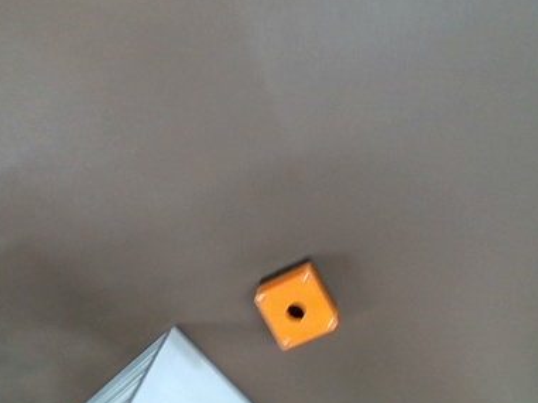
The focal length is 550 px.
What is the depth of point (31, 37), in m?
0.68
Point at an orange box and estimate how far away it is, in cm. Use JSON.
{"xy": [293, 300], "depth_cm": 64.8}
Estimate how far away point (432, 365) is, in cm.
70.3
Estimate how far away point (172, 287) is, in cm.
74.1
